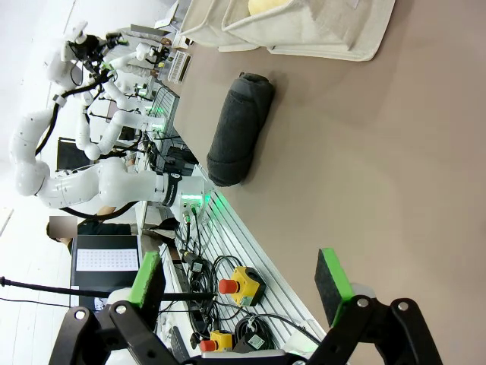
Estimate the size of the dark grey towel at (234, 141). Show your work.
Physical size ≈ 21.3 cm
Opposite edges: (220, 186), (257, 74)
Apparent size = √((257 - 220)² + (186 - 74)²) = 118 px
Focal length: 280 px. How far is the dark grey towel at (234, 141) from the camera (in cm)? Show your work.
Distance from the camera = focal length · physical size / apparent size = 280 · 21.3 / 118 = 50.5 cm
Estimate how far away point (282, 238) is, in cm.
40.6
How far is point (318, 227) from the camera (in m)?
0.347
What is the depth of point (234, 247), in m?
0.809
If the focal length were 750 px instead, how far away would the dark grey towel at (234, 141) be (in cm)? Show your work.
Distance from the camera = focal length · physical size / apparent size = 750 · 21.3 / 118 = 135.4 cm
